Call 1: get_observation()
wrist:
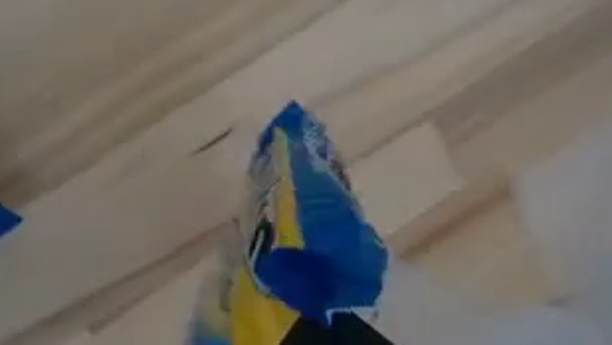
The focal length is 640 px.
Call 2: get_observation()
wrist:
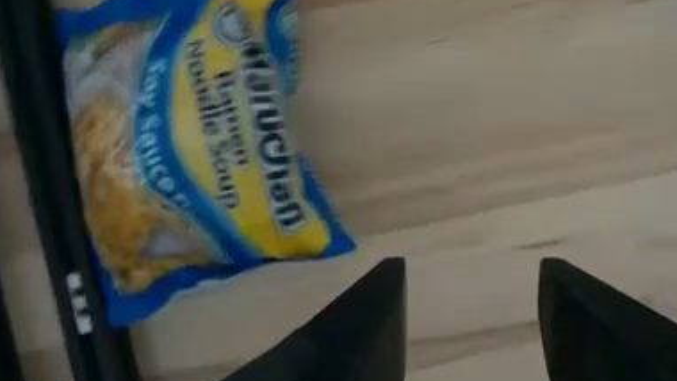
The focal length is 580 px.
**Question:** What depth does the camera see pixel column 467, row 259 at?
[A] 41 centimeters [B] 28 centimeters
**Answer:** B

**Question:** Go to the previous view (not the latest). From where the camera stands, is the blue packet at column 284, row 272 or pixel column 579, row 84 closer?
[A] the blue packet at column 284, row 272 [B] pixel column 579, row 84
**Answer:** A

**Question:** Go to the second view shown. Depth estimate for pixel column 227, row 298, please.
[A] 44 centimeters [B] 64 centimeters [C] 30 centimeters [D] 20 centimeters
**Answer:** C

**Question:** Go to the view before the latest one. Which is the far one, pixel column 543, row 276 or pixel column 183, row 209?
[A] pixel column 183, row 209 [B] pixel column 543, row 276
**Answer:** B

